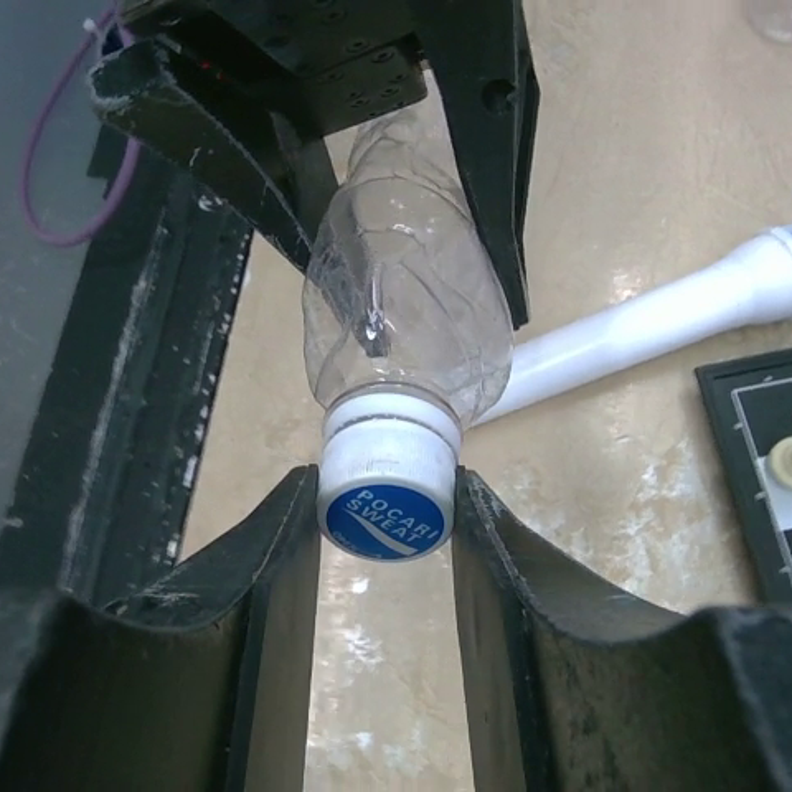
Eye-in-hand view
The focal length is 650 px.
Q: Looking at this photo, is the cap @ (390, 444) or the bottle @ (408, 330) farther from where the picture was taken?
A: bottle
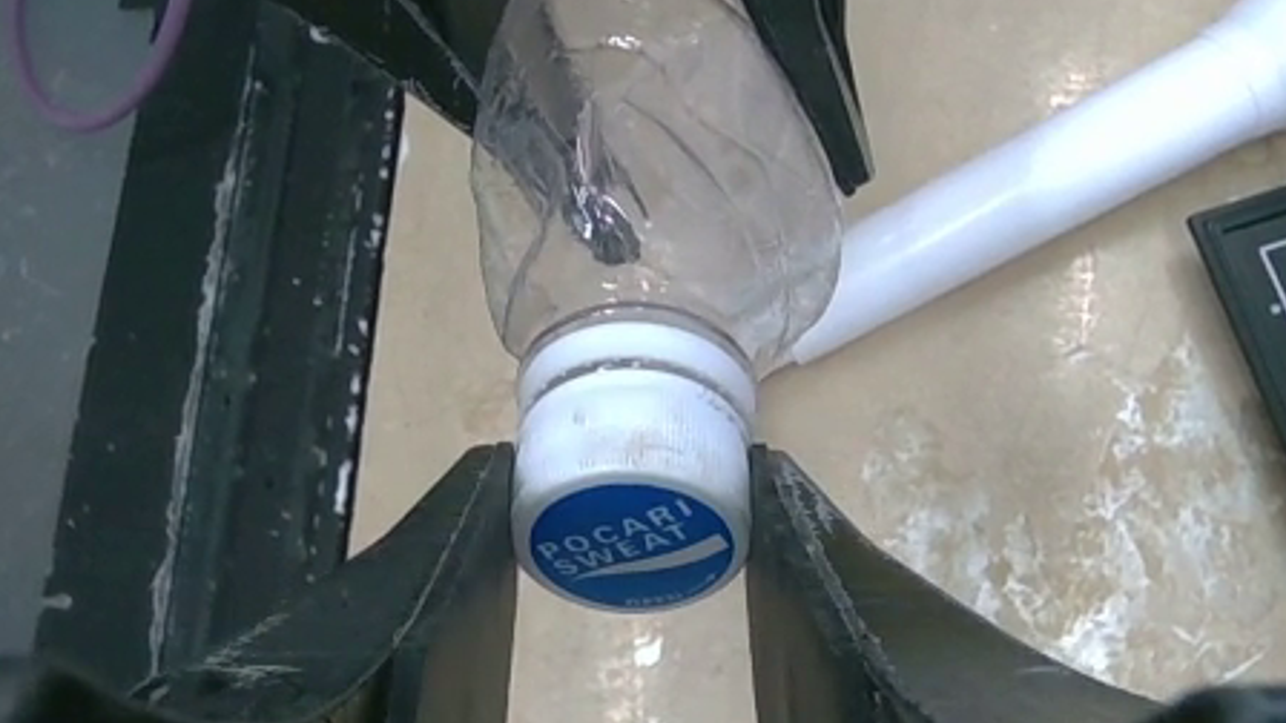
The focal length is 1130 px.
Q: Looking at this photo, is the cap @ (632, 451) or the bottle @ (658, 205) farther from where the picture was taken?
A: bottle
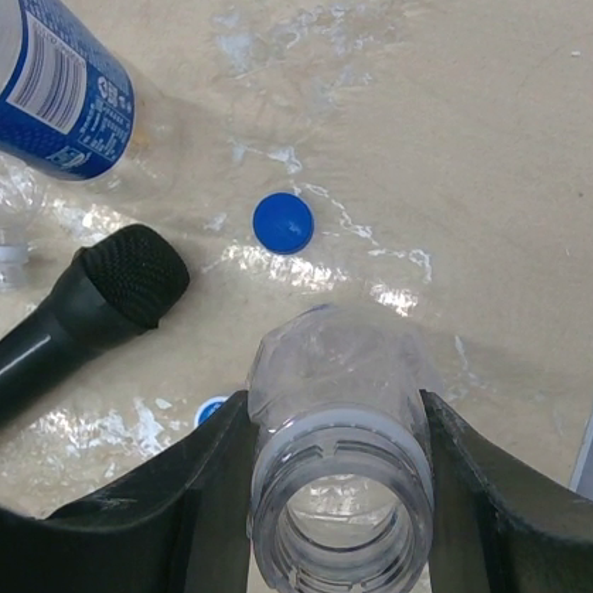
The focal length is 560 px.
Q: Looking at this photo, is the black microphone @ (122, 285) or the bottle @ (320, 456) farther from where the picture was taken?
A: black microphone
